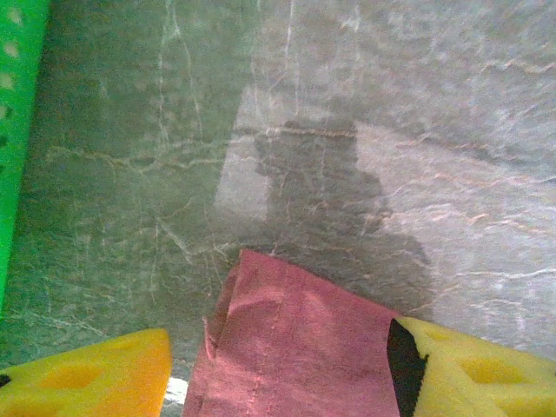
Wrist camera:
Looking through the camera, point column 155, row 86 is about 0.10 m away.
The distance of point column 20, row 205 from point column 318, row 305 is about 0.10 m.
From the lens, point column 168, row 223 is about 0.10 m away.
